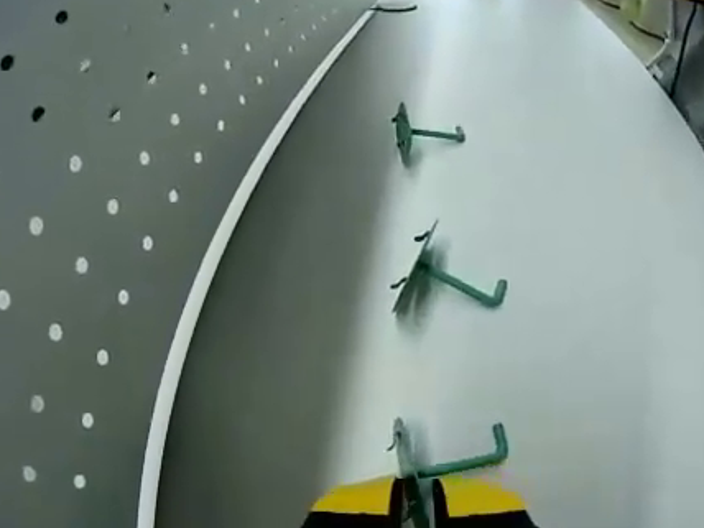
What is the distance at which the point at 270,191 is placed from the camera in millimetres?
205

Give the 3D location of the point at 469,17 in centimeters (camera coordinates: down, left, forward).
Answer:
(-32.5, -12.9, 34.7)

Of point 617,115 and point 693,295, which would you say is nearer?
point 693,295

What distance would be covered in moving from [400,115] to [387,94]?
6.2 cm

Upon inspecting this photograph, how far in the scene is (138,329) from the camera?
0.130 m

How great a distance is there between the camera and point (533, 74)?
0.806 ft

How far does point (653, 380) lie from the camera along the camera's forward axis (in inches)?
4.12

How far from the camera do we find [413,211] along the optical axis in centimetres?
17.7

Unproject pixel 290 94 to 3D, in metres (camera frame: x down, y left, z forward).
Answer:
(-0.129, 0.051, 0.241)

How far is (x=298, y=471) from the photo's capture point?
0.120 meters

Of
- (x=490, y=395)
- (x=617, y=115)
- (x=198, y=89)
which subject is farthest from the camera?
(x=617, y=115)

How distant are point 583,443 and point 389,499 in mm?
85

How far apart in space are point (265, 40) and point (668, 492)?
0.332m

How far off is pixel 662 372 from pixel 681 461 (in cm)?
4.5

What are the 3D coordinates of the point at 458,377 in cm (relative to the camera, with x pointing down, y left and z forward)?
(4.5, -4.1, 12.8)

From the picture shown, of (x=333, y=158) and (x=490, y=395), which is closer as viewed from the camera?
(x=490, y=395)

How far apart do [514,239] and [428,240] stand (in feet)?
0.141

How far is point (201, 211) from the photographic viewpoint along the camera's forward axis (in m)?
0.169

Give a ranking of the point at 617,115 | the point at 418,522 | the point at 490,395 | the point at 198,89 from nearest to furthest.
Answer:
the point at 418,522, the point at 490,395, the point at 198,89, the point at 617,115

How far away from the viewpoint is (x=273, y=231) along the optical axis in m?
0.187

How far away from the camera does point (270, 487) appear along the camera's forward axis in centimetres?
11.8

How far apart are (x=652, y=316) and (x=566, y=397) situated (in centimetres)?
6.7
